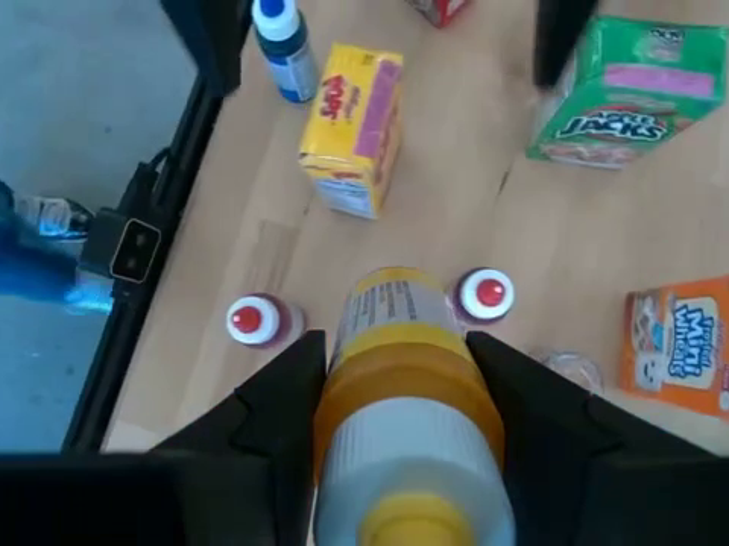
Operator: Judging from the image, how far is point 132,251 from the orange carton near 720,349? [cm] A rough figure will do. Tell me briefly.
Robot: Roughly 36 cm in a straight line.
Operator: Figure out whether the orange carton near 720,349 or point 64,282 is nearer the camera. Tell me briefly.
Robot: The orange carton near 720,349, by the look of it.
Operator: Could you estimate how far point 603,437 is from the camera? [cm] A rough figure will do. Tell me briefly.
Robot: Its depth is about 6 cm.
